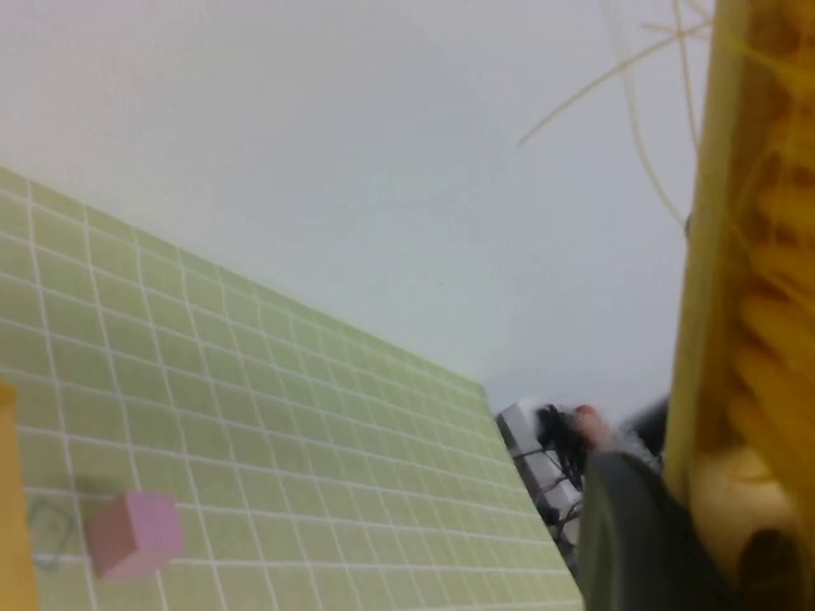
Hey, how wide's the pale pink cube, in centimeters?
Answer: 6 centimeters
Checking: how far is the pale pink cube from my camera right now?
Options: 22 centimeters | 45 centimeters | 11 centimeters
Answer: 45 centimeters
